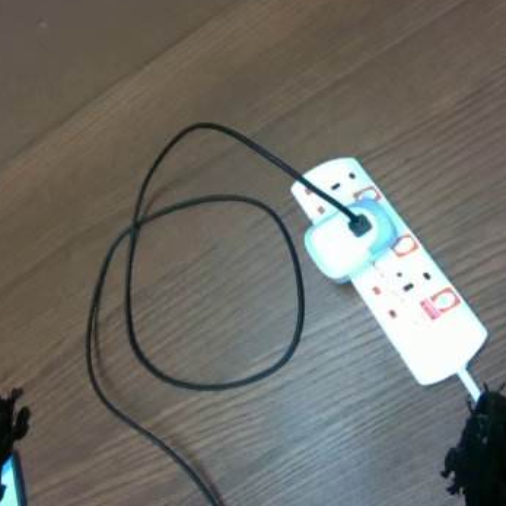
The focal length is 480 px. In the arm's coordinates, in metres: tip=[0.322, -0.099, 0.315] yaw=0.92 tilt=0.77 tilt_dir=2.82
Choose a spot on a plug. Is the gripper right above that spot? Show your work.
Plug: at (344, 244)
Where the gripper would land: (360, 393)
Gap right in the picture ≈ 0.000 m
Gap up in the picture ≈ 0.113 m
Picture right, in the arm's axes = (cos(yaw), sin(yaw)) = (cos(0.92), sin(0.92)) = (0.606, 0.796)
Picture up, in the arm's axes = (-sin(yaw), cos(yaw)) = (-0.796, 0.606)
Move = gap right × picture right + gap up × picture up = 0.000 × (0.606, 0.796) + 0.113 × (-0.796, 0.606) = (-0.090, 0.068) m
Goal = tip + move = (0.322, -0.099) + (-0.090, 0.068) = (0.232, -0.031) m
Length of the move = √((-0.090)² + 0.068²) = 0.113 m
Lined up (within 0.02 m)? 0.113 ≥ 0.02, so no
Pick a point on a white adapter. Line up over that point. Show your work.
White adapter: at (381, 258)
Where the gripper would land: (360, 393)
Gap right in the picture ≈ 0.026 m
Gap up in the picture ≈ 0.106 m
Picture right, in the arm's axes = (cos(yaw), sin(yaw)) = (cos(0.92), sin(0.92)) = (0.606, 0.796)
Picture up, in the arm's axes = (-sin(yaw), cos(yaw)) = (-0.796, 0.606)
Move = gap right × picture right + gap up × picture up = 0.026 × (0.606, 0.796) + 0.106 × (-0.796, 0.606) = (-0.069, 0.085) m
Goal = tip + move = (0.322, -0.099) + (-0.069, 0.085) = (0.253, -0.014) m
Length of the move = √((-0.069)² + 0.085²) = 0.109 m
Lined up before moving (within 0.02 m)? 0.109 ≥ 0.02, so no
